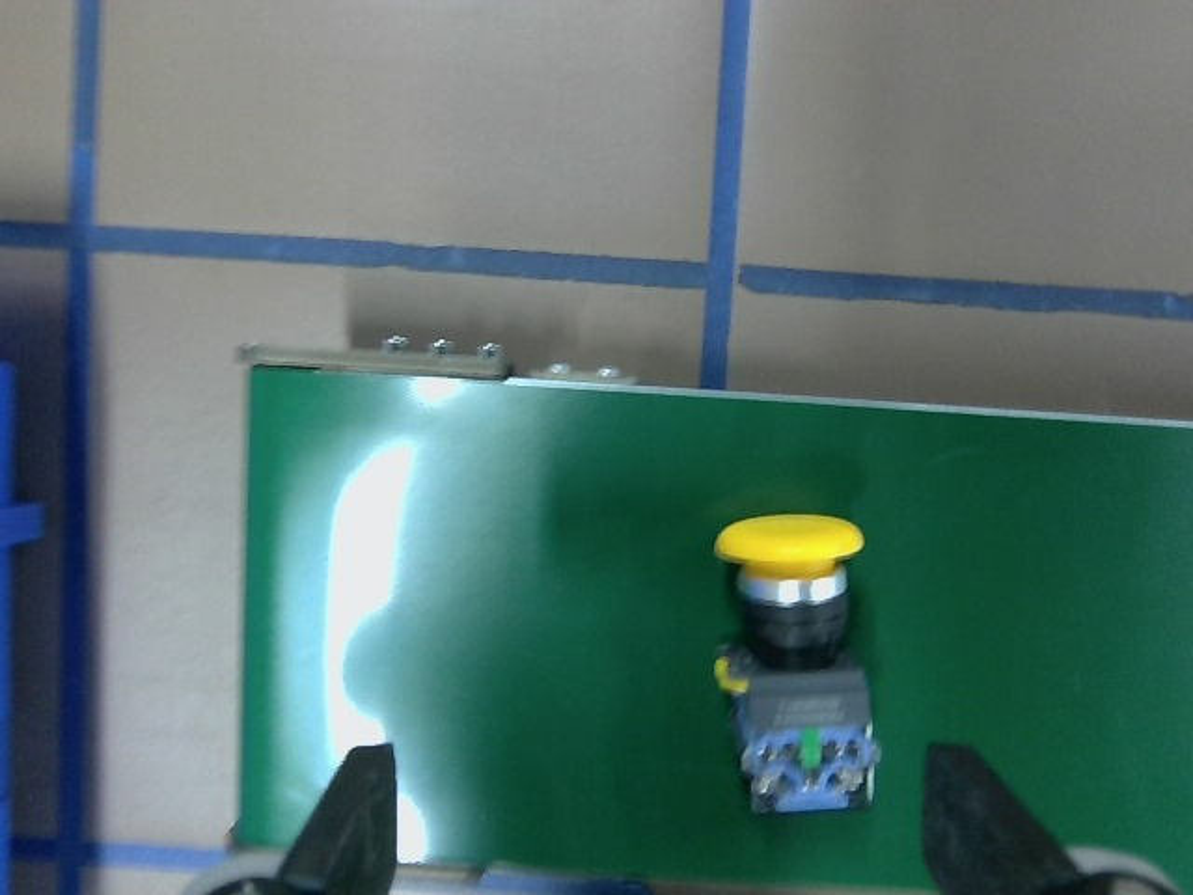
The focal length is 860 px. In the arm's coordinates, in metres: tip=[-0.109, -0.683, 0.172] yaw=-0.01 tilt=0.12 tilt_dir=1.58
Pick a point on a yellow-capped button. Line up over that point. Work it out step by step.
Yellow-capped button: pixel (789, 545)
Where the gripper would land: (646, 642)
Offset right in the image: about 0.042 m
Offset up in the image: about 0.029 m
Image right, in the arm's axes = (cos(yaw), sin(yaw)) = (cos(-0.01), sin(-0.01)) = (1.000, -0.010)
Image up, in the arm's axes = (-sin(yaw), cos(yaw)) = (0.010, 1.000)
Move = offset right * image right + offset up * image up = 0.042 * (1.000, -0.010) + 0.029 * (0.010, 1.000) = (0.042, 0.029) m
Target = tip + move = (-0.109, -0.683) + (0.042, 0.029) = (-0.067, -0.654) m
Length of the move = sqrt(0.042^2 + 0.029^2) = 0.051 m
Lined up before the move (within 0.02 m)? 0.051 >= 0.02, so no
